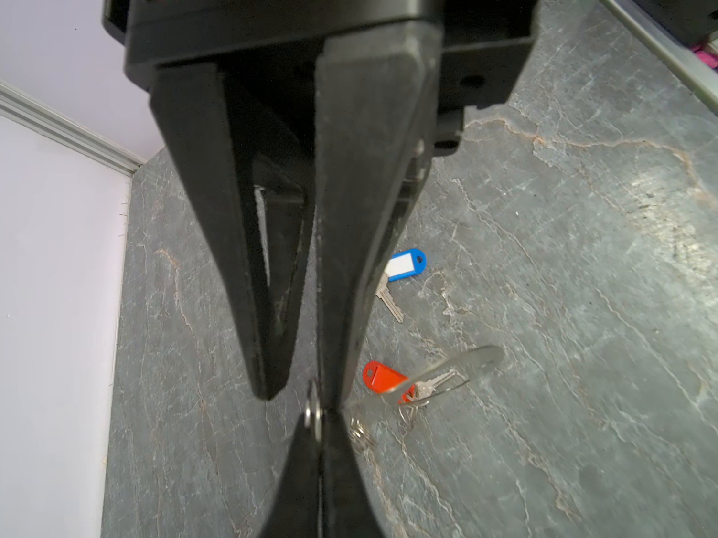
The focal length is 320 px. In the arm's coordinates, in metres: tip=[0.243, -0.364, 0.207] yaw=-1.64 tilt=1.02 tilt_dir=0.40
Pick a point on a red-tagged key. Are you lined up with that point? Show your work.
Red-tagged key: at (380, 377)
Where the gripper would land, going straight down: (463, 407)
Offset right in the image ≈ -0.063 m
Offset up in the image ≈ 0.022 m
Image right, in the arm's axes = (cos(yaw), sin(yaw)) = (cos(-1.64), sin(-1.64)) = (-0.069, -0.998)
Image up, in the arm's axes = (-sin(yaw), cos(yaw)) = (0.998, -0.069)
Move = offset right * image right + offset up * image up = -0.063 * (-0.069, -0.998) + 0.022 * (0.998, -0.069) = (0.026, 0.061) m
Target = tip + move = (0.243, -0.364) + (0.026, 0.061) = (0.269, -0.303) m
Length of the move = sqrt(0.026^2 + 0.061^2) = 0.066 m
Lined up (within 0.02 m)? 0.066 >= 0.02, so no
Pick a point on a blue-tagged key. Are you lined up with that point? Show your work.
Blue-tagged key: at (409, 262)
Where the gripper would land, going straight down: (463, 407)
Offset right in the image ≈ -0.024 m
Offset up in the image ≈ 0.110 m
Image right, in the arm's axes = (cos(yaw), sin(yaw)) = (cos(-1.64), sin(-1.64)) = (-0.069, -0.998)
Image up, in the arm's axes = (-sin(yaw), cos(yaw)) = (0.998, -0.069)
Move = offset right * image right + offset up * image up = -0.024 * (-0.069, -0.998) + 0.110 * (0.998, -0.069) = (0.111, 0.016) m
Target = tip + move = (0.243, -0.364) + (0.111, 0.016) = (0.354, -0.348) m
Length of the move = sqrt(0.111^2 + 0.016^2) = 0.112 m
Lined up (within 0.02 m)? 0.112 >= 0.02, so no
